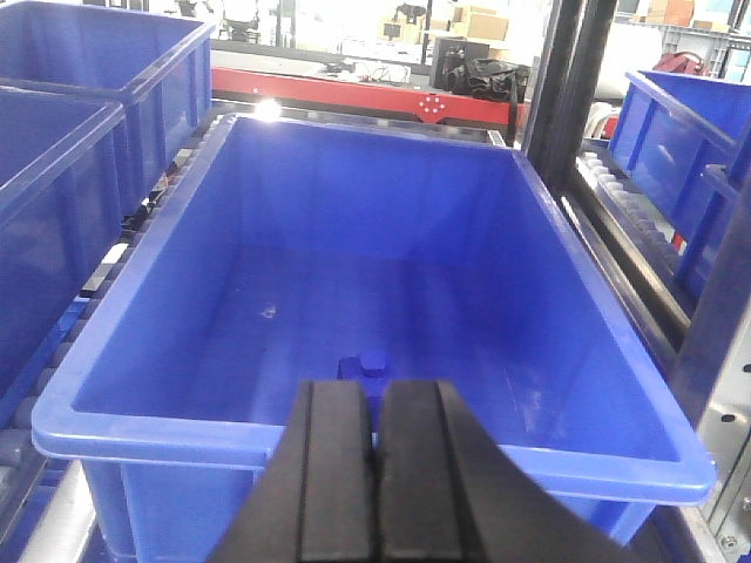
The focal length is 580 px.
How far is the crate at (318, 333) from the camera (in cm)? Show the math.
Actual size ≈ 36.0 cm
Opposite edges: (73, 345), (627, 320)
Apparent size = √((627 − 73)² + (345 − 320)²) = 555 px
Distance = focal length × actual size / apparent size = 580 × 36.0 / 555 = 37.6 cm
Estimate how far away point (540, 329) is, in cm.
52.6
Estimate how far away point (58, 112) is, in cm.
65.6
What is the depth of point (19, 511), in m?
0.427
